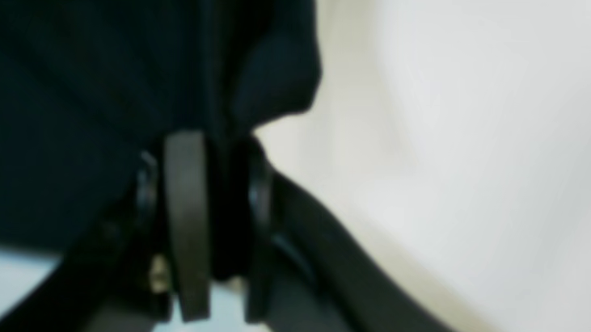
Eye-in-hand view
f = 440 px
**At what distance from the camera does point (586, 144) appear, in cm? No need to be exact. Answer in a sentence.**
The depth is 15 cm.

**How far away from the viewer does point (565, 132) sit, in cm? No need to be exact. Tell me briefly.**
About 15 cm.

**how far away is point (52, 184) from the camera in this shot
(Unit: cm) No need to be exact. Tell me briefly.**
Maybe 13 cm.

**In this picture, how far from the camera is point (375, 200), in cm? No need to be exact. Answer in a sentence.**
I'd say 14 cm.

**distance camera point (425, 102)
(Unit: cm) No need to be exact. Answer in a sentence.**
It's roughly 15 cm from the lens.

**Camera distance of point (399, 125), in cm? No need to be exact. Tell me briefly.**
Estimated at 14 cm.

